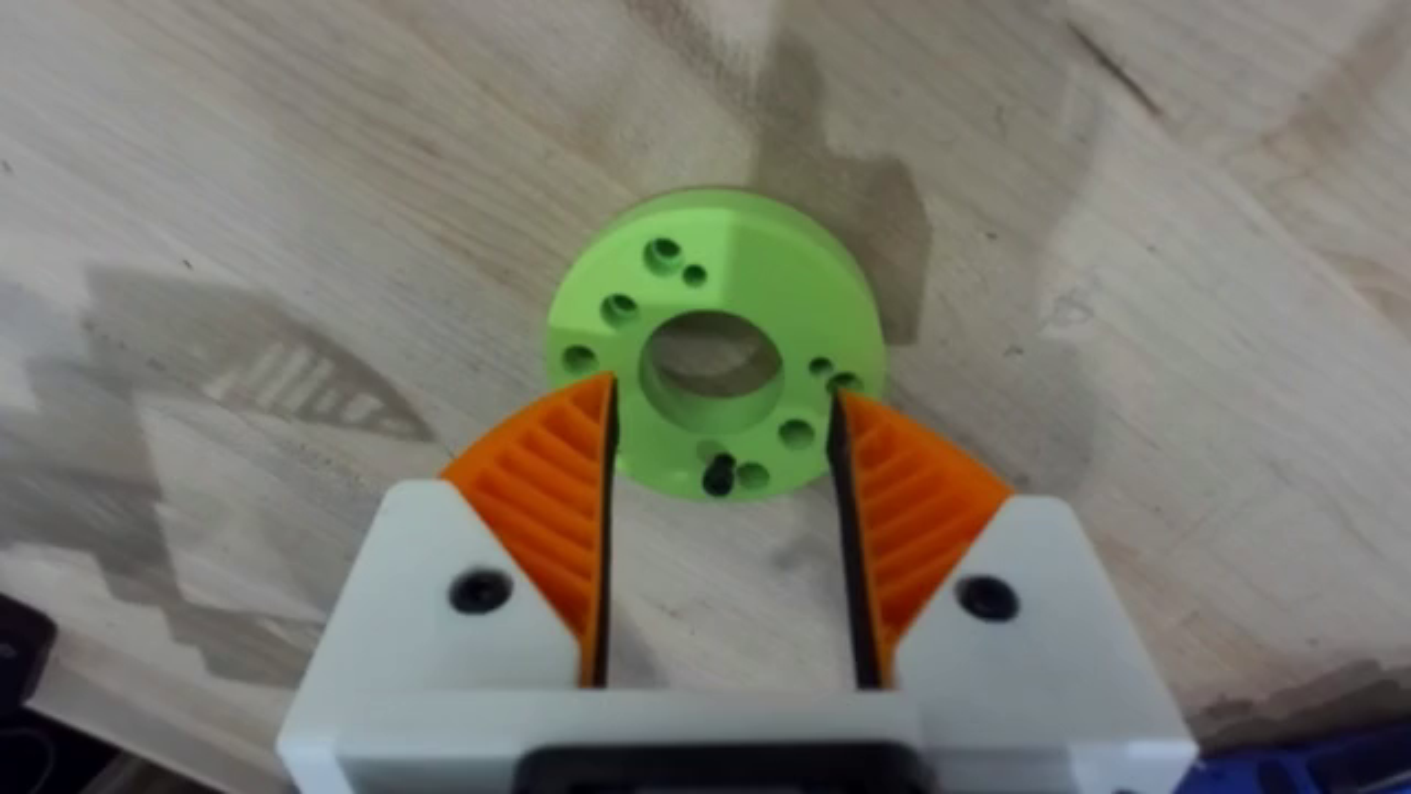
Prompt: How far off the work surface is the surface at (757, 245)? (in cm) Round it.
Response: Approx. 3 centimetres

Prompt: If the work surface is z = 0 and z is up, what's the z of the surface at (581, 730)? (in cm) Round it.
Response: Approx. 15 centimetres

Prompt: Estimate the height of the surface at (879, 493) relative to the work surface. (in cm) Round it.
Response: Approx. 10 centimetres

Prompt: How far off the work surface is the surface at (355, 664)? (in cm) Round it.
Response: Approx. 15 centimetres

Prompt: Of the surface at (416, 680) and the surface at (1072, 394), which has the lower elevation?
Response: The surface at (1072, 394)

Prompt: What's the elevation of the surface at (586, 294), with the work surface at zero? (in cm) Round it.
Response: Approx. 3 centimetres

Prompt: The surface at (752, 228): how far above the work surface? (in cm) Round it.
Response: Approx. 3 centimetres

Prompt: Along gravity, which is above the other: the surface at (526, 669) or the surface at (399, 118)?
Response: The surface at (526, 669)

